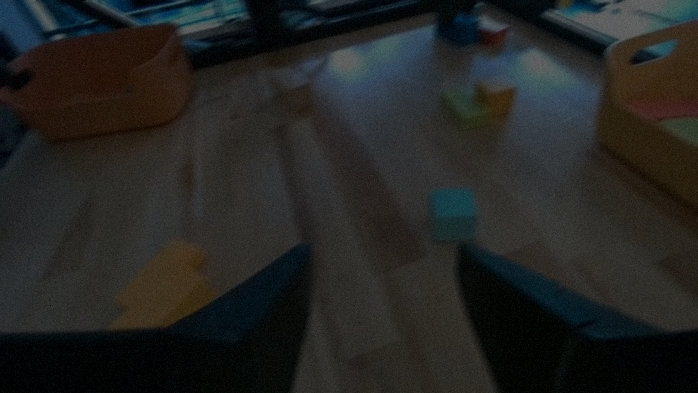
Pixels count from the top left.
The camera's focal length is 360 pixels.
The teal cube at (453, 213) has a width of 3.2 cm.
